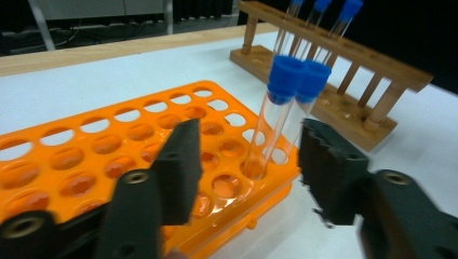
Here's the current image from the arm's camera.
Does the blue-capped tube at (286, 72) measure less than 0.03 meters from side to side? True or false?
true

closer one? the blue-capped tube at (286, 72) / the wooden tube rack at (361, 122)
Between the blue-capped tube at (286, 72) and the wooden tube rack at (361, 122), the one that comes first in depth is the blue-capped tube.

